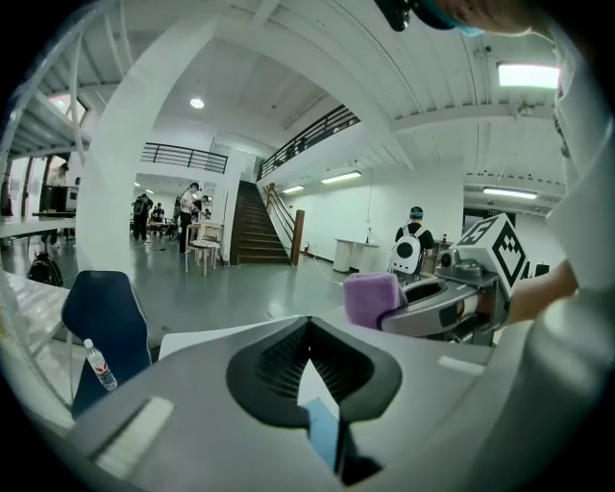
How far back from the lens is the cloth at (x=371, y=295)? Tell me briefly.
The cloth at (x=371, y=295) lies at roughly 0.134 metres from the camera.
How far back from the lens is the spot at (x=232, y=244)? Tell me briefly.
The spot at (x=232, y=244) lies at roughly 2.351 metres from the camera.
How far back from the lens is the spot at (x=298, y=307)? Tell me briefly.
The spot at (x=298, y=307) lies at roughly 1.486 metres from the camera.
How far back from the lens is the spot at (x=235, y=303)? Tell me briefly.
The spot at (x=235, y=303) lies at roughly 1.327 metres from the camera.
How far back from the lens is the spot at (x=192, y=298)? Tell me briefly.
The spot at (x=192, y=298) lies at roughly 1.204 metres from the camera.
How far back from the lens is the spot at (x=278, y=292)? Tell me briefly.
The spot at (x=278, y=292) lies at roughly 1.742 metres from the camera.
